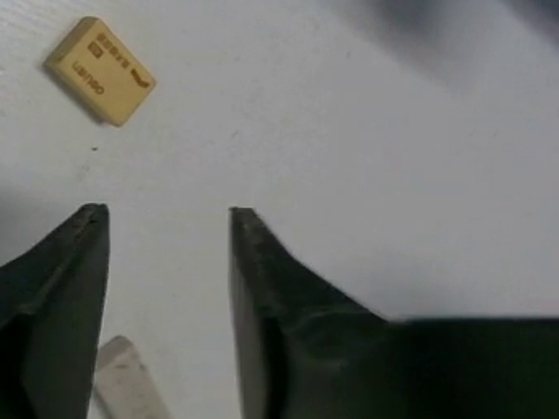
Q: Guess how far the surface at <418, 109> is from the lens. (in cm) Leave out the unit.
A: 34.1
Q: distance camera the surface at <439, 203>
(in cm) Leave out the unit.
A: 37.8
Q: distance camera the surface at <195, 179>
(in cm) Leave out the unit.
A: 25.8
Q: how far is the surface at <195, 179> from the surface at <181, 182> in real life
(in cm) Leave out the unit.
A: 0.7
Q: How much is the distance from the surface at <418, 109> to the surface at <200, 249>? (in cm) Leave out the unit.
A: 14.4
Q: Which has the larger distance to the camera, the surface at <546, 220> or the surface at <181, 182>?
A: surface at <546, 220>
